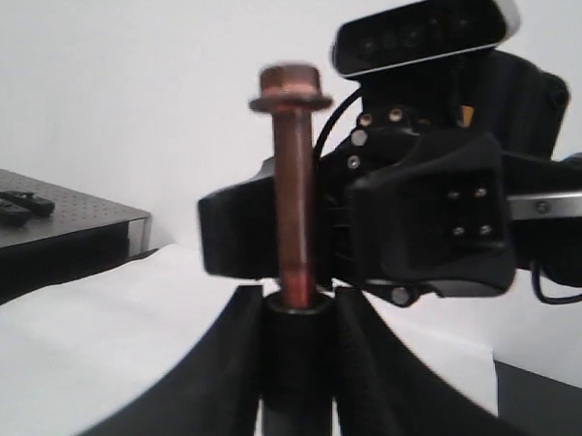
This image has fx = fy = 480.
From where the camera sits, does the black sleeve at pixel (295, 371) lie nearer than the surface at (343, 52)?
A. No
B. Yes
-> B
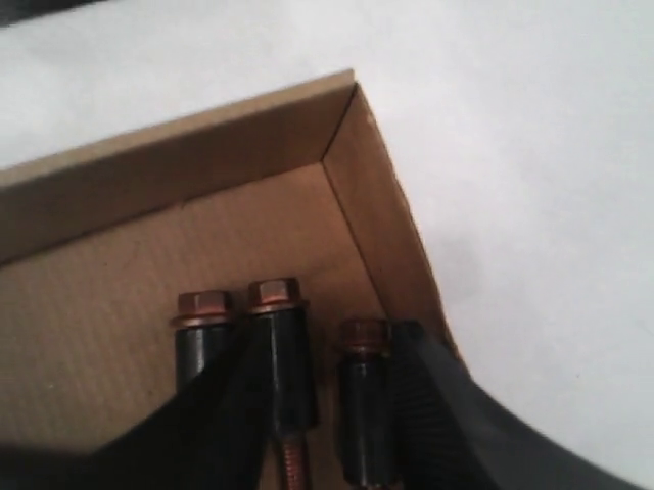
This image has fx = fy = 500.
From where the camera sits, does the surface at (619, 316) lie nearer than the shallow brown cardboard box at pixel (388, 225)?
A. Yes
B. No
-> B
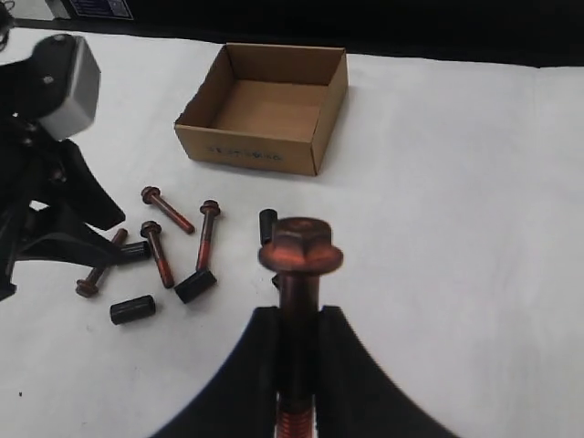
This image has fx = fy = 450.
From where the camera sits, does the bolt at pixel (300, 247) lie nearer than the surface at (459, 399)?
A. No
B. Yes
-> B
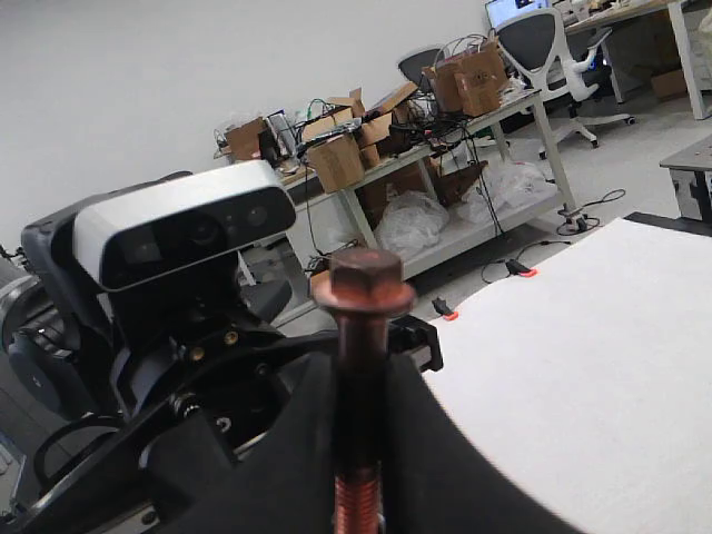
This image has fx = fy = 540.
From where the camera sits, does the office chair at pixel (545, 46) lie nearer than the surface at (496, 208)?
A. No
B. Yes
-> A
